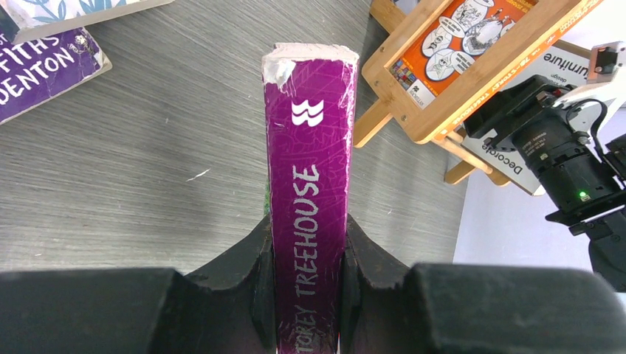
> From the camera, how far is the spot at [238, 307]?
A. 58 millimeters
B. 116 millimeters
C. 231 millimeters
A
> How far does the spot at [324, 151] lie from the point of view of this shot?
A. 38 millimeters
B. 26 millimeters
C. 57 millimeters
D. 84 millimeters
D
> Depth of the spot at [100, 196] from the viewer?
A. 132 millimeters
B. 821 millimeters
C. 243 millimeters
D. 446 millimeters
C
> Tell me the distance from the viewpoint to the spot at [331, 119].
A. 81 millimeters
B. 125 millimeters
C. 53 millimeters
A
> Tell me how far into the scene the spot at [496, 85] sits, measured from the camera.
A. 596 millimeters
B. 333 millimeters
B
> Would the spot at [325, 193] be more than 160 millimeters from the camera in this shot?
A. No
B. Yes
A
